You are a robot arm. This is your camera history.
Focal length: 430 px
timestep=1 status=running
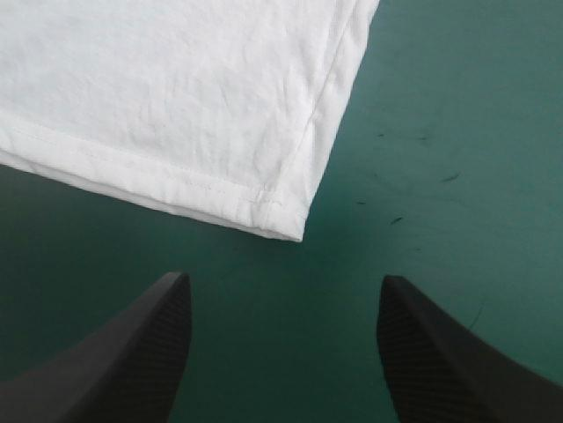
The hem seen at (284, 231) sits 20 cm from the camera.
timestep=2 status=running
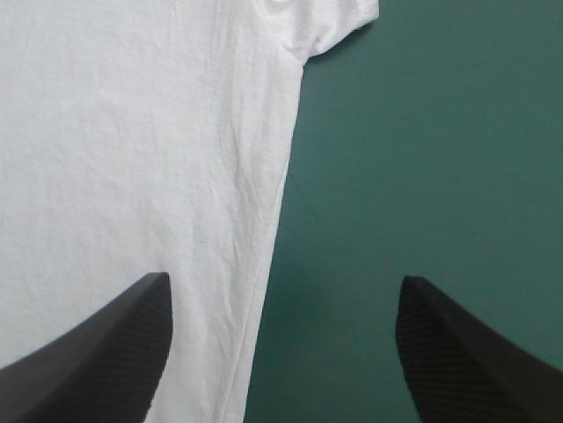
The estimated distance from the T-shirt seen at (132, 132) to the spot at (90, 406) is 21 cm.
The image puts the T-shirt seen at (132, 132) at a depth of 26 cm.
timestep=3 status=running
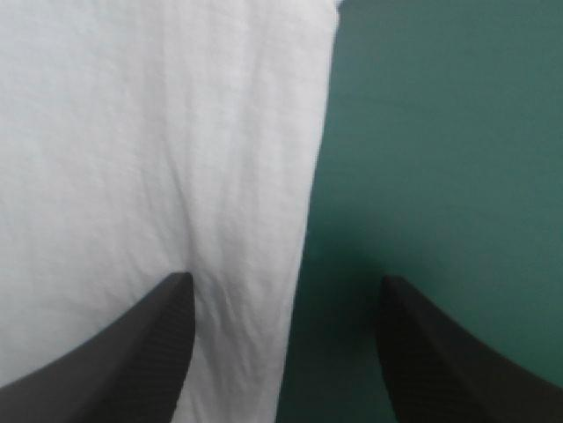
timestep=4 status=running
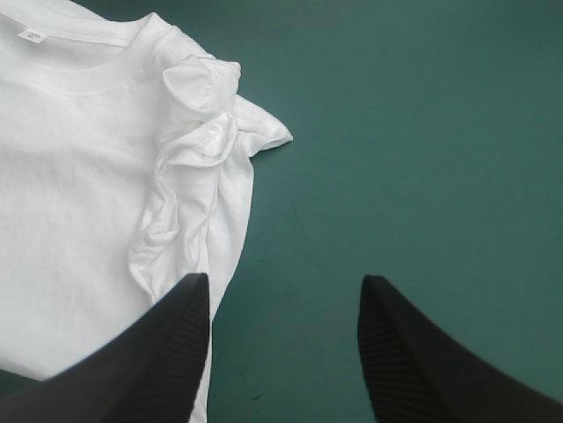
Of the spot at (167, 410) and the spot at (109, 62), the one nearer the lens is the spot at (167, 410).
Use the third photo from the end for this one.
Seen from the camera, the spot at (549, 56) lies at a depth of 30 cm.
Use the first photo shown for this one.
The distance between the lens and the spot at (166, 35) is 21 cm.
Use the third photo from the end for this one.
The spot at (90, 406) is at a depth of 7 cm.
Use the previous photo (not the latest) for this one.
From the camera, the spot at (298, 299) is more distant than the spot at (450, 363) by 5 cm.
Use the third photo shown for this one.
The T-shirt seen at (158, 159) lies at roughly 12 cm from the camera.
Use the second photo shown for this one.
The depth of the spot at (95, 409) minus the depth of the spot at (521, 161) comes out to -21 cm.
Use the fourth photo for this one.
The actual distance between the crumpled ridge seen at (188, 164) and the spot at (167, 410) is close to 25 cm.
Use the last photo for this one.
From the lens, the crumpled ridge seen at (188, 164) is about 32 cm away.
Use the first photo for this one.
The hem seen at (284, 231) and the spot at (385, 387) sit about 9 cm from each other.
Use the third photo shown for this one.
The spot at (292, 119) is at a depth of 12 cm.
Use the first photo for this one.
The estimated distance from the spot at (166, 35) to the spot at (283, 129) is 7 cm.
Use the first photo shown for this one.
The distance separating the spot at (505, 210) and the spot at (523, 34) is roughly 8 cm.
